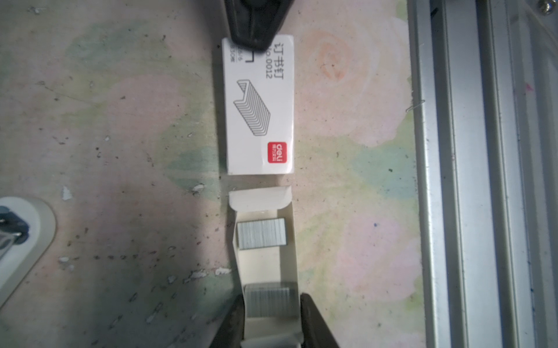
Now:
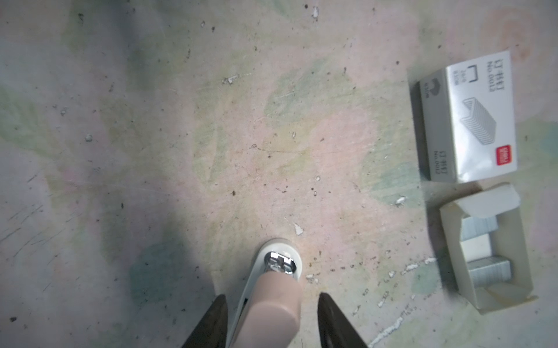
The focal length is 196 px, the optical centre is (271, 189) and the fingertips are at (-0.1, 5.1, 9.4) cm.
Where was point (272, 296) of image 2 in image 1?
out of view
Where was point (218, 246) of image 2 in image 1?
out of view
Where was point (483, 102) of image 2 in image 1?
[257, 87]
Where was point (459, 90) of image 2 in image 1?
[235, 68]
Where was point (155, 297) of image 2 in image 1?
out of view
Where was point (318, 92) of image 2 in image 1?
[130, 49]
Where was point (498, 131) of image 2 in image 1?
[272, 124]
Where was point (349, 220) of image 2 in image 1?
[132, 197]
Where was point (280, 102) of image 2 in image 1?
[85, 47]
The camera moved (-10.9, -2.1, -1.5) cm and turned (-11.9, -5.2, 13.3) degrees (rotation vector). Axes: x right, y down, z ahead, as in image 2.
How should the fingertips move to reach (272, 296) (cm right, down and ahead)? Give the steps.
Same point in image 1: out of view, so can't triangulate
Depth ≈ 8.0 cm
Right of the camera ≈ 0.0 cm
Down from the camera ≈ 4.1 cm
From the fingertips = (right, down, depth) − fingertips = (0.0, 4.1, 8.0) − (-0.1, 5.1, 9.4) = (0.1, -1.0, -1.4) cm
Between the fingers? maybe
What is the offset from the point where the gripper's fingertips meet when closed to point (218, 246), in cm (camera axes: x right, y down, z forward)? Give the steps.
Same point in image 1: out of view, so can't triangulate
Depth ≈ 12.4 cm
Right of the camera ≈ -3.3 cm
Down from the camera ≈ 3.4 cm
From the fingertips = (right, down, depth) − fingertips = (-3.3, 3.4, 12.4) − (-0.1, 5.1, 9.4) = (-3.2, -1.7, 3.0) cm
Between the fingers? no
